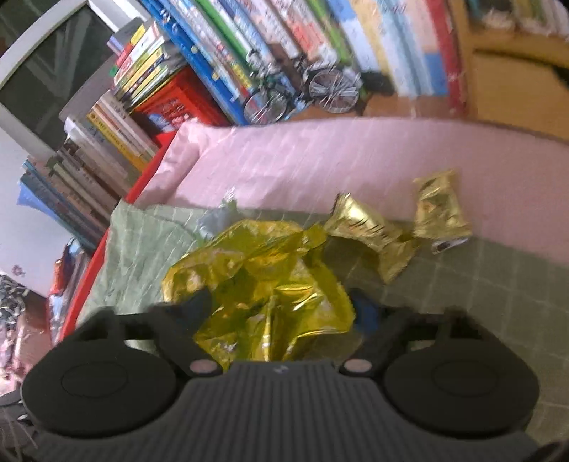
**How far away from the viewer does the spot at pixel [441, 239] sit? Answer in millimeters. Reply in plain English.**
Depth: 158 millimetres.

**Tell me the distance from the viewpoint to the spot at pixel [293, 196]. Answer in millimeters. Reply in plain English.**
Depth: 267 millimetres.

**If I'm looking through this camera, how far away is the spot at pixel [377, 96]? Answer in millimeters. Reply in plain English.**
About 292 millimetres from the camera.

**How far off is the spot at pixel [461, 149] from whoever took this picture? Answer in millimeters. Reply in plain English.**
Approximately 193 millimetres.

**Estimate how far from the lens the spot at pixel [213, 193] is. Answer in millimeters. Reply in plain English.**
It's roughly 347 millimetres from the lens.

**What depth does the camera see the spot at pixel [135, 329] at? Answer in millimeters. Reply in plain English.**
I'd say 73 millimetres.

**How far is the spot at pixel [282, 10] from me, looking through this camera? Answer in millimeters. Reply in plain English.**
Somewhere near 228 millimetres.

